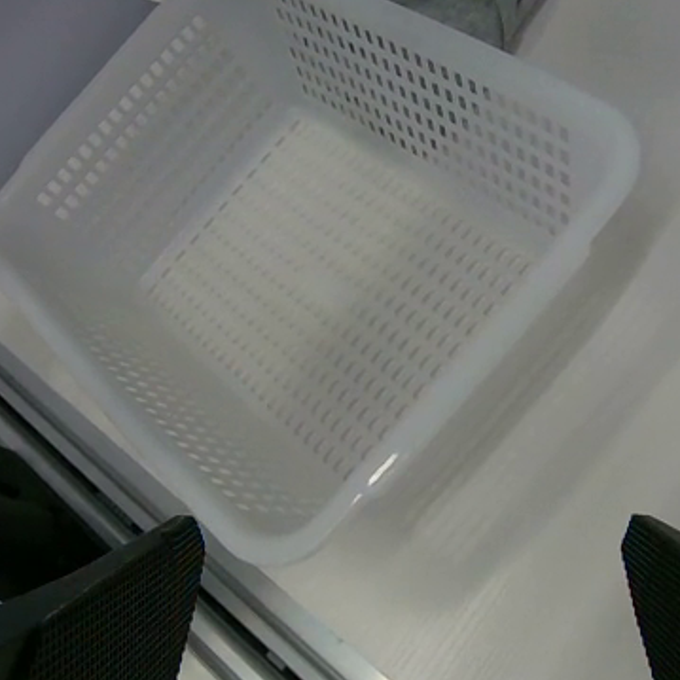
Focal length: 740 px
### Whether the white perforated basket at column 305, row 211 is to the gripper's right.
nope

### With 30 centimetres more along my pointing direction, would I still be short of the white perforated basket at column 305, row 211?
yep

